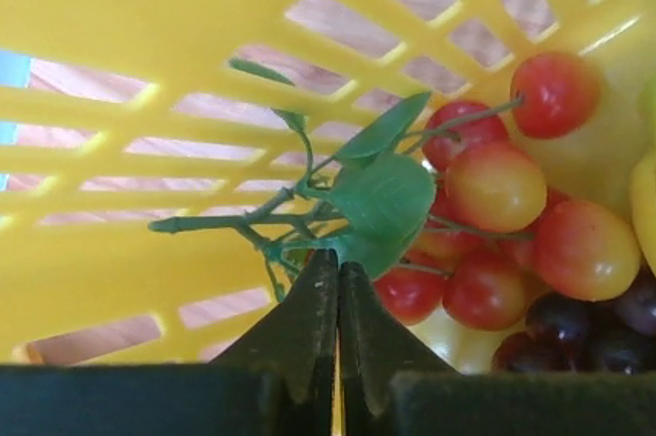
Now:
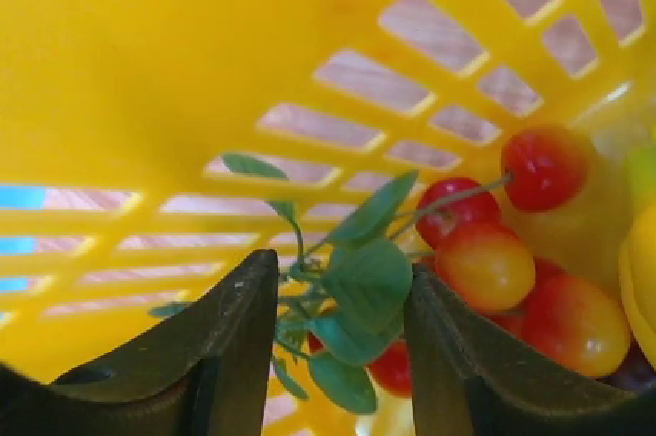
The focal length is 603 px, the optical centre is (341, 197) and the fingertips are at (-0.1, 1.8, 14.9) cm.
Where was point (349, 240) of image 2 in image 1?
[358, 158]
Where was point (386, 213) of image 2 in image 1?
[397, 131]
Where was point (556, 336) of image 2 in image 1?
[564, 261]
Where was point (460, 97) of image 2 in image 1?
[482, 10]
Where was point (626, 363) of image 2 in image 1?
[634, 285]
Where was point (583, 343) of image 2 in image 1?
[592, 266]
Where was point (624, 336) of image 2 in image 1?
[634, 259]
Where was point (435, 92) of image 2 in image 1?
[461, 1]
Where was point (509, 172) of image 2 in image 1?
[519, 97]
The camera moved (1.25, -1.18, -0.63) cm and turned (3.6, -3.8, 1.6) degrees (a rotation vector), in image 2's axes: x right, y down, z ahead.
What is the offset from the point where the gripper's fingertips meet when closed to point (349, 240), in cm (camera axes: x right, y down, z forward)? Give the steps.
In image 1: (358, 158)
Lens distortion: small
With the camera's turn undone = (358, 158) rotated by (-3.6, 3.8, -1.6) degrees = (398, 195)
Parallax in x = 398 − 349 = 49 px
Pixels from centre = 398 − 341 = 57 px
Depth = (focal length × move right − pixels from centre × move ahead) ÷ parallax = (603 × 1.25 − 57 × (-0.63)) ÷ 49 = (753.75 − (-35.91)) ÷ 49 = 789.66 ÷ 49 = 16.1 cm
Right of the camera = (x − centre x) × depth ÷ focal length = (349 − 341) × 16.1 ÷ 603 = 0.2 cm
Down from the camera = (y − centre y) × depth ÷ focal length = (240 − 197) × 16.1 ÷ 603 = 1.1 cm
From the fingertips = (right, down, depth) − fingertips = (0.2, 1.1, 16.1) − (-0.1, 1.8, 14.9) = (0.3, -0.7, 1.2) cm
Would the fingertips close on that exact spot? maybe
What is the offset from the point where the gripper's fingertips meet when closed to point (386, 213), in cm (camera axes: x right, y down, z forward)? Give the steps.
In image 1: (397, 131)
Lens distortion: small
With the camera's turn undone = (397, 131) rotated by (-3.6, 3.8, -1.6) degrees = (436, 167)
Parallax in x = 436 − 386 = 50 px
Pixels from centre = 436 − 341 = 95 px
Depth = (focal length × move right − pixels from centre × move ahead) ÷ parallax = (603 × 1.25 − 95 × (-0.63)) ÷ 50 = (753.75 − (-59.85)) ÷ 50 = 813.6 ÷ 50 = 16.3 cm
Right of the camera = (x − centre x) × depth ÷ focal length = (386 − 341) × 16.3 ÷ 603 = 1.2 cm
Down from the camera = (y − centre y) × depth ÷ focal length = (213 − 197) × 16.3 ÷ 603 = 0.4 cm
From the fingertips = (right, down, depth) − fingertips = (1.2, 0.4, 16.3) − (-0.1, 1.8, 14.9) = (1.3, -1.4, 1.4) cm
Would the fingertips close on that exact spot? no
